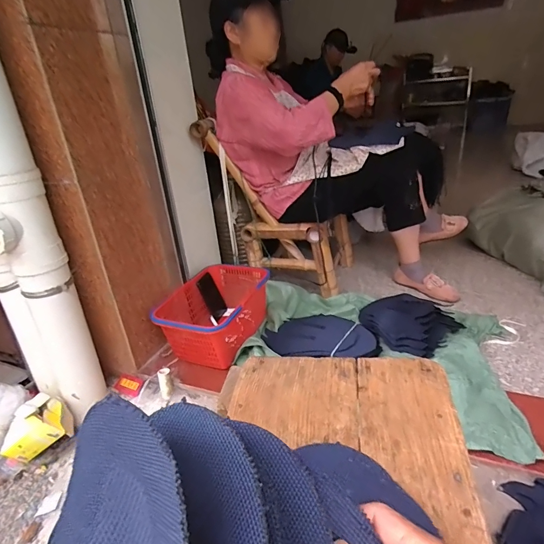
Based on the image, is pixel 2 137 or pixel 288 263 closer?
pixel 2 137

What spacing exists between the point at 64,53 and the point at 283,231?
721mm

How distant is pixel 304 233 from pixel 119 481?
1052 mm

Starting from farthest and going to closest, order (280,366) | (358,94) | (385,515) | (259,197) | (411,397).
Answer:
(259,197) → (358,94) → (280,366) → (411,397) → (385,515)

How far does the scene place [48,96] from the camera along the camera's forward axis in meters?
0.778

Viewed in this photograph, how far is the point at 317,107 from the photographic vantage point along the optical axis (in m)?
0.990

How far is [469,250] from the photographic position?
1.561 metres

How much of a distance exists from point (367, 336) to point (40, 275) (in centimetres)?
81.1

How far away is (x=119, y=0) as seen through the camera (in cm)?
89.1

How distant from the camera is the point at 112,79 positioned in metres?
0.926

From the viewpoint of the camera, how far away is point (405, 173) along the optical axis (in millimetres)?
1177

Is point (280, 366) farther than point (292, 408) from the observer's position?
Yes

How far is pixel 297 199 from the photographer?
1.169 metres

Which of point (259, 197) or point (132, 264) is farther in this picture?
point (259, 197)

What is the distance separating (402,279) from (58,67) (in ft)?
3.772

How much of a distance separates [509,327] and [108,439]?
115.9 cm

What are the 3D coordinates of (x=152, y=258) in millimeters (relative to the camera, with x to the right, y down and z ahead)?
(-340, -38, 1077)

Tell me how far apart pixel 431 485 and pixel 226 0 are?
1266mm

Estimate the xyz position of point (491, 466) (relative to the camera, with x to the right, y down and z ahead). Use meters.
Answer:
(0.426, 0.378, 0.735)

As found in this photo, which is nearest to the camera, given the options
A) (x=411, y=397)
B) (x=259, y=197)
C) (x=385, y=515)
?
(x=385, y=515)

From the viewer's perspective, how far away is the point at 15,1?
2.498 feet

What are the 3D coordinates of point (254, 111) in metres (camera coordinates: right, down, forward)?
(-0.047, -0.431, 1.018)

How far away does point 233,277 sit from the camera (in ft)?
4.277
